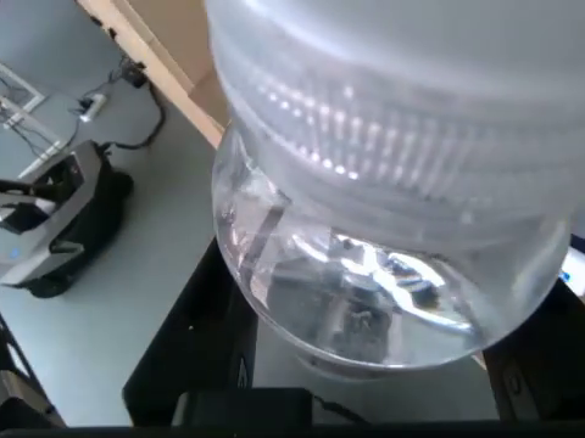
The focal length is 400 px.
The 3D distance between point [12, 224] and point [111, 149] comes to 0.53 metres.
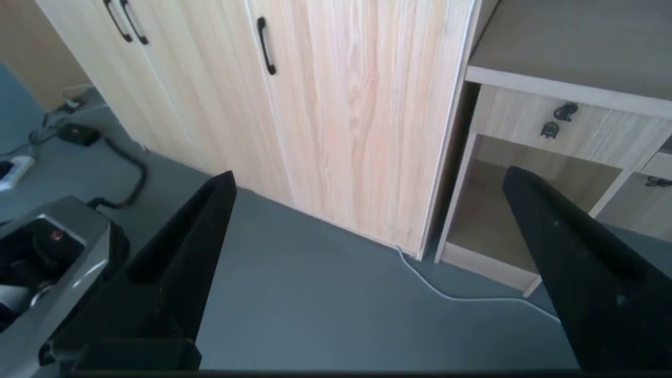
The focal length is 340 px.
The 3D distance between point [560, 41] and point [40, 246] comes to 1.30 metres.
